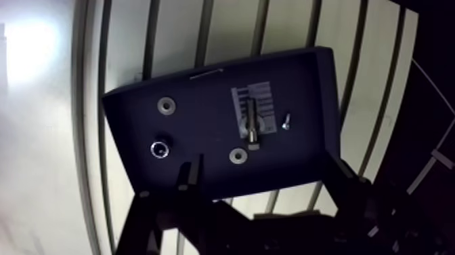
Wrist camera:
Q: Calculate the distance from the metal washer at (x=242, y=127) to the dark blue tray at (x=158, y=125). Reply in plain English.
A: The 3D distance between the metal washer at (x=242, y=127) and the dark blue tray at (x=158, y=125) comes to 8.2 centimetres.
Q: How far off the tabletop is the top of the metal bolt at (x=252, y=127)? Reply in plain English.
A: The top of the metal bolt at (x=252, y=127) is 2.0 centimetres above the tabletop.
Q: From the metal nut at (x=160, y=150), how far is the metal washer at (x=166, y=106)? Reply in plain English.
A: The real-world distance between the metal nut at (x=160, y=150) and the metal washer at (x=166, y=106) is approximately 4.5 centimetres.
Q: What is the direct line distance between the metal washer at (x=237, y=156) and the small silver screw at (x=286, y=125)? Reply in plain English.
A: The distance separating the metal washer at (x=237, y=156) and the small silver screw at (x=286, y=125) is roughly 5.8 centimetres.
